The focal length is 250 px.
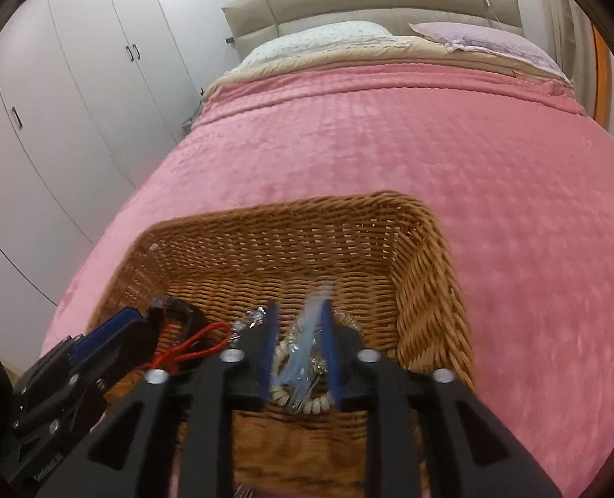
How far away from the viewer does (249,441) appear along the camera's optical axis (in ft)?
0.422

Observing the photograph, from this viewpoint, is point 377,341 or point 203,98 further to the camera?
point 203,98

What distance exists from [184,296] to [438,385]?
0.233 metres

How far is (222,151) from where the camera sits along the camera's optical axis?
494 mm

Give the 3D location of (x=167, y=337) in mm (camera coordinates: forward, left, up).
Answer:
(196, 130, -83)

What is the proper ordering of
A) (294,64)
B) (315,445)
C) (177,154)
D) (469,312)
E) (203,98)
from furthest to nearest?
(203,98) → (294,64) → (177,154) → (469,312) → (315,445)

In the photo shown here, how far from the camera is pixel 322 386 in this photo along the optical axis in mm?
130

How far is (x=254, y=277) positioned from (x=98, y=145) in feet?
4.217

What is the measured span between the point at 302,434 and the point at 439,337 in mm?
104

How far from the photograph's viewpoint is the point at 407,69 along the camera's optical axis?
0.640m

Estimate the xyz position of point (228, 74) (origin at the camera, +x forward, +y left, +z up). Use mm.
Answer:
(818, 324, 734)

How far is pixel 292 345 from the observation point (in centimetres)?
14.0

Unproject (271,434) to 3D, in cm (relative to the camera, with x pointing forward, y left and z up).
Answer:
(13.1, 2.3, -12.5)

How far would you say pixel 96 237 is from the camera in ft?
2.877

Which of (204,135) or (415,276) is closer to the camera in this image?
(415,276)

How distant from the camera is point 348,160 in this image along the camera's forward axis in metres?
0.339

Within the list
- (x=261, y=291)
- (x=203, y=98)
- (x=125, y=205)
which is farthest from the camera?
(x=203, y=98)

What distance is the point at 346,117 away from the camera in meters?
0.465

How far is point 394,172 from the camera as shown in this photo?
29.6 centimetres

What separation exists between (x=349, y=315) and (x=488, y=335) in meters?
0.112

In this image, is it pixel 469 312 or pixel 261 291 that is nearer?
pixel 469 312

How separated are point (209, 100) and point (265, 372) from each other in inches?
41.95

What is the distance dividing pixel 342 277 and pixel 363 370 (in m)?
0.127
